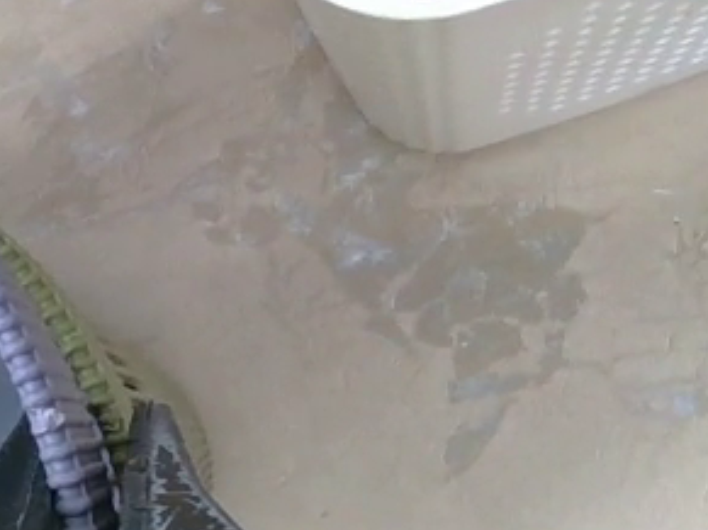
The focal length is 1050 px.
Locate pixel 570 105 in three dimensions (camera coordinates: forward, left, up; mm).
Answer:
(422, -81, 61)

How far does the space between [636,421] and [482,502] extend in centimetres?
6.6

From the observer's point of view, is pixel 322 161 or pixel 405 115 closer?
pixel 405 115

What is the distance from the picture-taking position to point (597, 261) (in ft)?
1.45

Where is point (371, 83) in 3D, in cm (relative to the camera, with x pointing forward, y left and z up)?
(37.2, -0.5, 6.3)

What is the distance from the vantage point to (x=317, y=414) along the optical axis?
0.44 m

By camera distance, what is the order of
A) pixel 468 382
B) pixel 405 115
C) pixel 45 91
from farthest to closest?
pixel 45 91, pixel 468 382, pixel 405 115

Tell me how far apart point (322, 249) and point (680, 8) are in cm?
17.7

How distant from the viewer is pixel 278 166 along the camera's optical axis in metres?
0.46

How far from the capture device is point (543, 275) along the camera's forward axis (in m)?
0.44

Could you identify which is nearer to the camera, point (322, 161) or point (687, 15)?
point (687, 15)

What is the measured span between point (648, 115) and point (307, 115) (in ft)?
0.45

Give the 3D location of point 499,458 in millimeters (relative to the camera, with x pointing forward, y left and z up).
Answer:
(433, -56, -77)

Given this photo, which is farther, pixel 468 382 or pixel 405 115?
pixel 468 382

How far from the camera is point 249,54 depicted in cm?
46.9

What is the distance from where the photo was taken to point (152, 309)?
1.489ft

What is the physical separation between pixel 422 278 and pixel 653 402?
10.0 cm

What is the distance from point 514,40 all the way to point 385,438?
193 mm

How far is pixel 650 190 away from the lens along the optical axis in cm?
44.5

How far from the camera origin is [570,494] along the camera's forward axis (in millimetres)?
429

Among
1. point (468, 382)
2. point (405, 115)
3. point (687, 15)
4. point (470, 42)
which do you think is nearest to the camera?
point (470, 42)

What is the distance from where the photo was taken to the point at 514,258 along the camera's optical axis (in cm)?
44.5

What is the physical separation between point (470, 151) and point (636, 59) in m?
0.09
